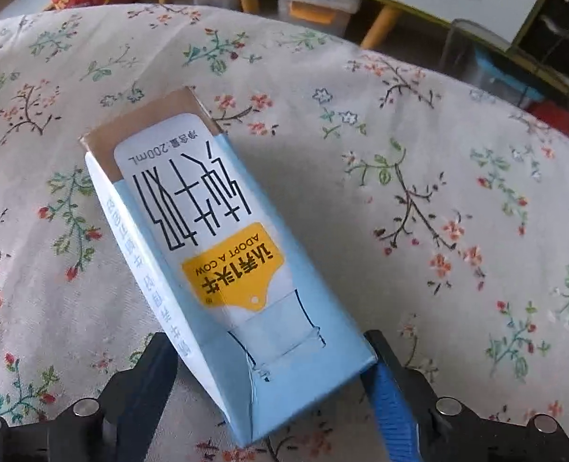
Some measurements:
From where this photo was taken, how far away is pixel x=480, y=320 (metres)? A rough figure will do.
0.11 m from the camera.

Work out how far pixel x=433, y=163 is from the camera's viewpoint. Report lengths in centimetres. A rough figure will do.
Maybe 13 cm.

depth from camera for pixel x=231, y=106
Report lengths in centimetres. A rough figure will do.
It's about 14 cm away.

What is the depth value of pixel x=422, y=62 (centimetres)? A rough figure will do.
Pixel x=422, y=62 sits about 58 cm away.

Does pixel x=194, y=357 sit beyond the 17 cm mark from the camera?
no

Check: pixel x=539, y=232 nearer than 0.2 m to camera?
yes

